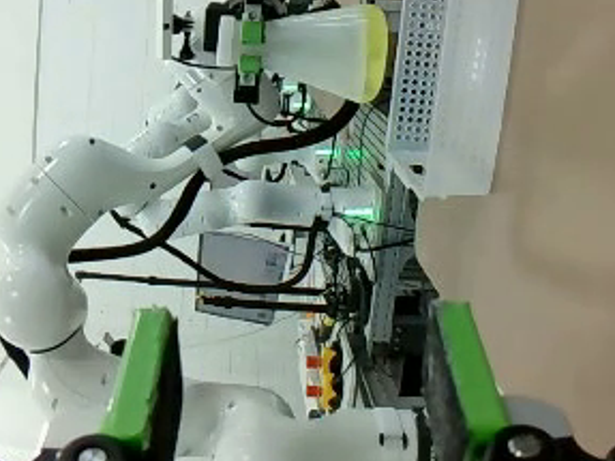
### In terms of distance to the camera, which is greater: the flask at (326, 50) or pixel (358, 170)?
pixel (358, 170)

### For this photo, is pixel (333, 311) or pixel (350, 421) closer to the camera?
pixel (350, 421)

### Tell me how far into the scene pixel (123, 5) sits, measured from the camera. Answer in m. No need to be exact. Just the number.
4.2

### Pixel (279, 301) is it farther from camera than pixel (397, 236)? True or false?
True.

